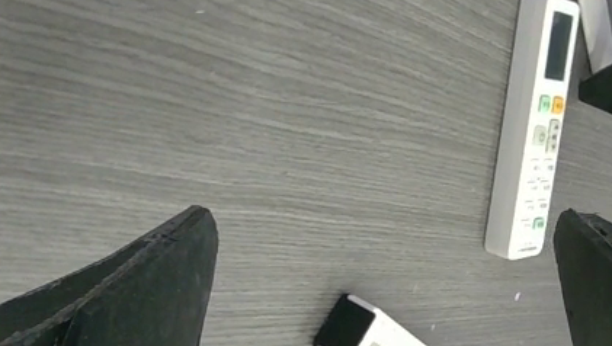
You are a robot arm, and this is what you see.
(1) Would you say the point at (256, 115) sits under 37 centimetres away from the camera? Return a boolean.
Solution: True
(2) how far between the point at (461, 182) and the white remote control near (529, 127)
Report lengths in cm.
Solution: 4.9 centimetres
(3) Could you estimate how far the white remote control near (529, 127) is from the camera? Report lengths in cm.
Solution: 33.0 centimetres
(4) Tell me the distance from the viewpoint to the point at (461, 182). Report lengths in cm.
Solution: 33.3 centimetres
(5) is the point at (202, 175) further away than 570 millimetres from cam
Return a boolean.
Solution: False
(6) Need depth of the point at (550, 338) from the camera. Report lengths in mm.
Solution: 429 millimetres
